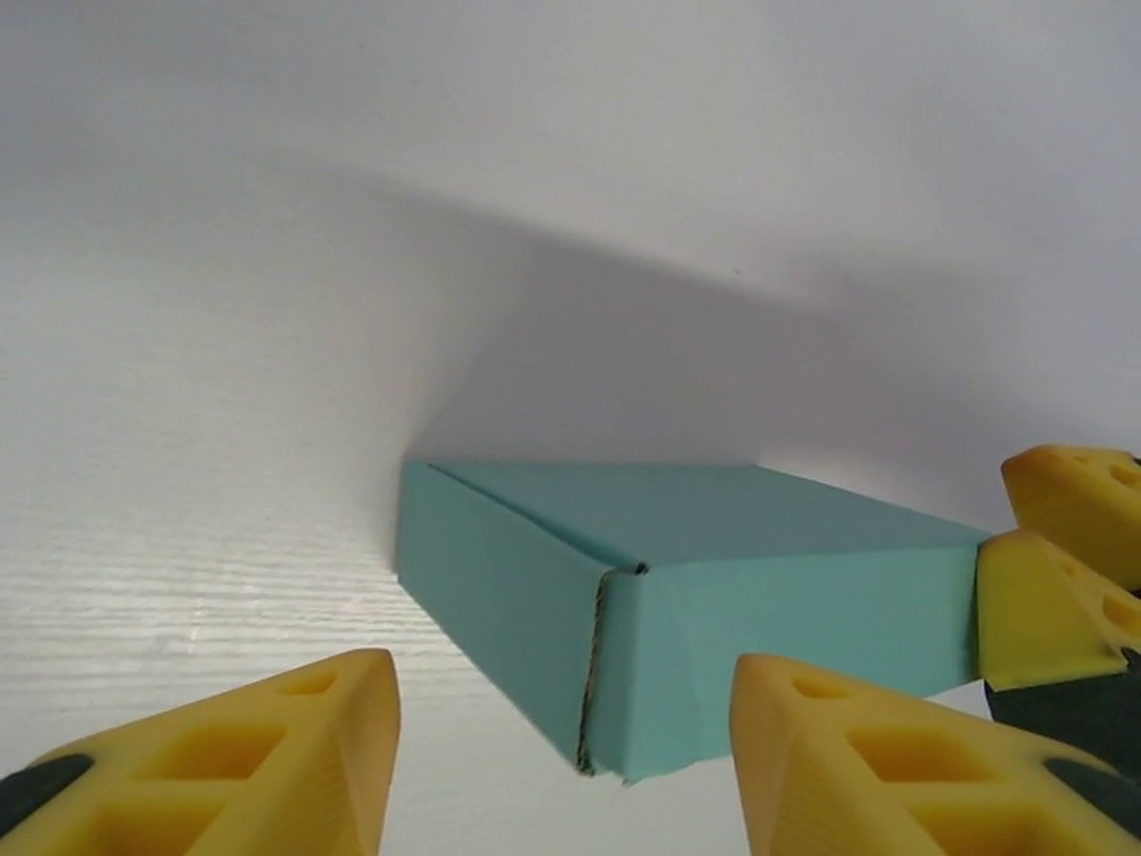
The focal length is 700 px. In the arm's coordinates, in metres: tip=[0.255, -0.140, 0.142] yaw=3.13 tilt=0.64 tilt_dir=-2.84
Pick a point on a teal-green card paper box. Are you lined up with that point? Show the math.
Teal-green card paper box: pixel (603, 589)
Spot straight below the gripper: (312, 453)
Error right in the picture ≈ 0.024 m
Error up in the picture ≈ -0.005 m
Picture right, in the arm's axes = (cos(yaw), sin(yaw)) = (cos(3.13), sin(3.13)) = (-1.000, 0.012)
Picture up, in the arm's axes = (-sin(yaw), cos(yaw)) = (-0.012, -1.000)
Move = error right × picture right + error up × picture up = 0.024 × (-1.000, 0.012) + (-0.005) × (-0.012, -1.000) = (-0.024, 0.005) m
Target = tip + move = (0.255, -0.140) + (-0.024, 0.005) = (0.231, -0.135) m
Length of the move = √((-0.024)² + 0.005²) = 0.025 m
Lined up (within 0.02 m)? 0.025 ≥ 0.02, so no
